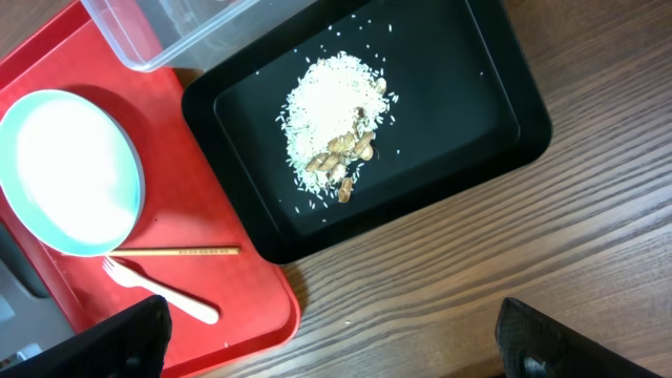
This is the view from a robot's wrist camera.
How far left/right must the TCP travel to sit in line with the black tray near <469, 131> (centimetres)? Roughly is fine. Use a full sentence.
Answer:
Relative to the jaws, the side-to-side position of the black tray near <469, 131> is 12 cm right.
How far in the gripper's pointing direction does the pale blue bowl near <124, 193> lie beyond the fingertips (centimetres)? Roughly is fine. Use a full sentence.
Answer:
Only counting the approach direction, the pale blue bowl near <124, 193> is forward of the fingertip plane by 27 cm.
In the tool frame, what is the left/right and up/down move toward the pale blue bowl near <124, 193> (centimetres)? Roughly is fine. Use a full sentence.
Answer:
The alignment correction needed for the pale blue bowl near <124, 193> in the gripper's own frame is 23 cm left and 9 cm down.
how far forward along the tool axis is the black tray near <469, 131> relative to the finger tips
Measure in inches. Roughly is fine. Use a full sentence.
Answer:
The along-axis distance from the fingertips to the black tray near <469, 131> works out to 9 in.
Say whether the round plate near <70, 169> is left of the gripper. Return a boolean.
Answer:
True
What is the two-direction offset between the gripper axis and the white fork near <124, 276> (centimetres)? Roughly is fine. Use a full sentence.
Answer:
Aligning the claw with the white fork near <124, 276> in the gripper frame takes 25 cm left and 19 cm down.
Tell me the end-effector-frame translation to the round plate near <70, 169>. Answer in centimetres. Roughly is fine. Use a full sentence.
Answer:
The fingertips will meet the round plate near <70, 169> after a gripper-frame move of 30 cm left, 7 cm down and 29 cm forward.
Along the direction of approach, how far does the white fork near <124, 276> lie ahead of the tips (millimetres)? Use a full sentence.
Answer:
The forward distance from the fingertips along the gripper's pointing direction to the white fork near <124, 276> is 252 mm.
